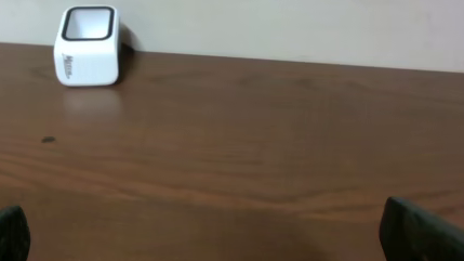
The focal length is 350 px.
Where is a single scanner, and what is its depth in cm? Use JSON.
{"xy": [89, 47], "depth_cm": 47.7}
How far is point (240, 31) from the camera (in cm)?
58.4
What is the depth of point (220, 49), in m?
0.60
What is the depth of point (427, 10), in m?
0.53
